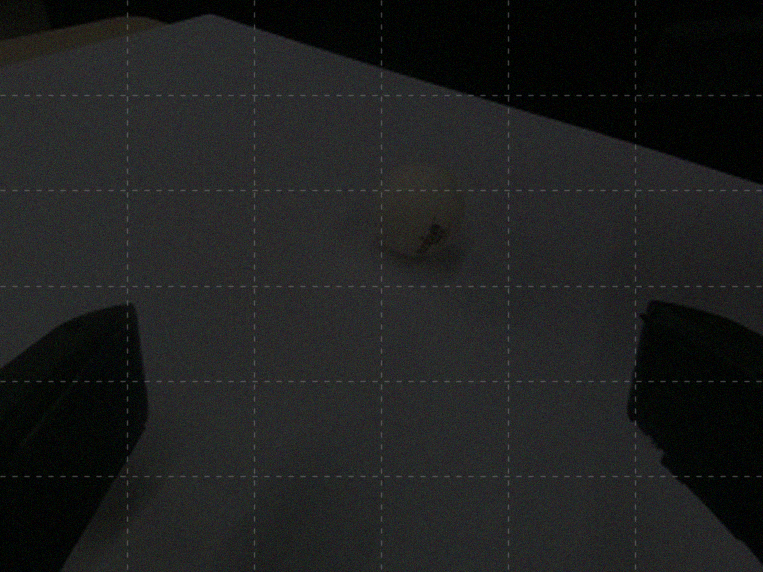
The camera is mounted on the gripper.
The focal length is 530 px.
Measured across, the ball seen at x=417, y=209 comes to 3.8 centimetres.
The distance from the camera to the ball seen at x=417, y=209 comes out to 20.8 centimetres.
